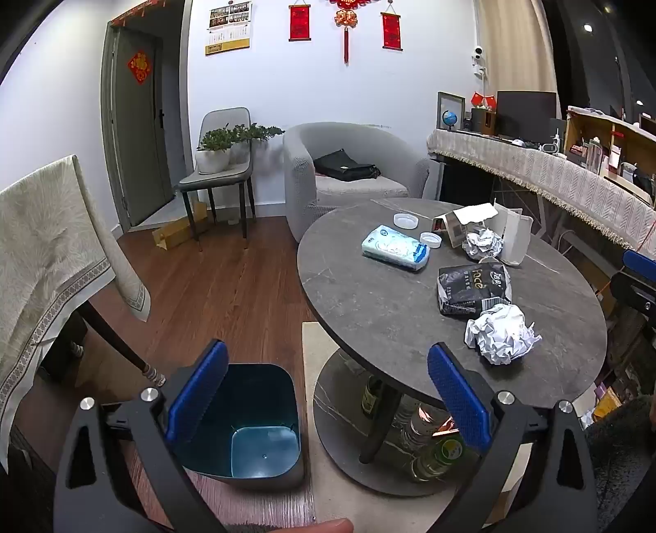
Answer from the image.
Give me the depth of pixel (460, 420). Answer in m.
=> Approximately 0.070 m
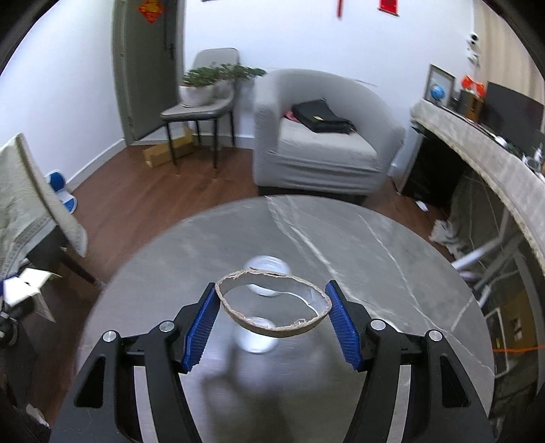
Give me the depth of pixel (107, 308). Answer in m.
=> Approximately 0.156 m
